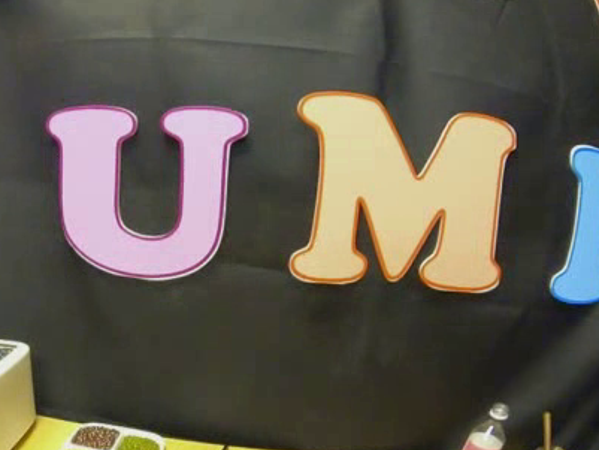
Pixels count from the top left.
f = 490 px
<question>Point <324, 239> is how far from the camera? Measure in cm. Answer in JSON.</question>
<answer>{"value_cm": 69.0}</answer>
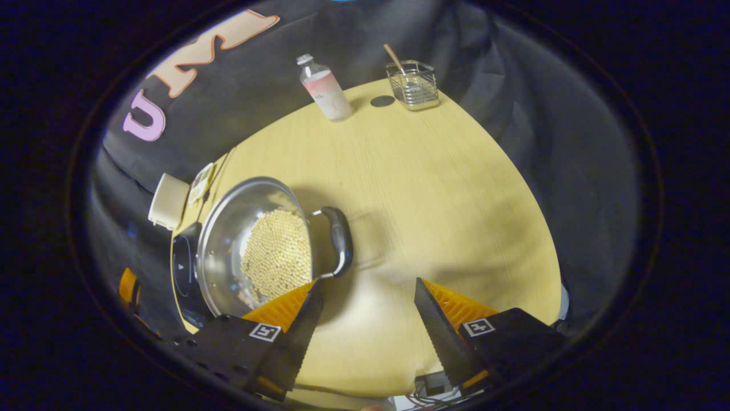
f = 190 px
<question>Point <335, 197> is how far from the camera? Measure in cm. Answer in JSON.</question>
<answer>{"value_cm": 27.7}</answer>
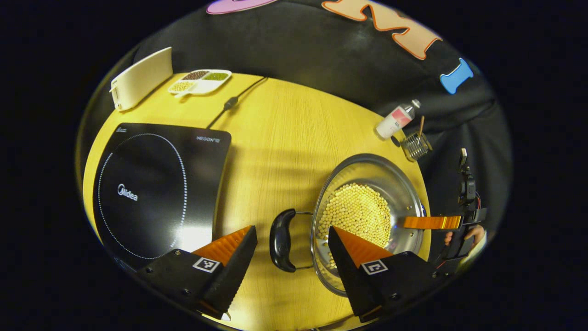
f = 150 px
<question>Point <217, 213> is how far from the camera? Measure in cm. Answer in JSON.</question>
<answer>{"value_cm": 17.6}</answer>
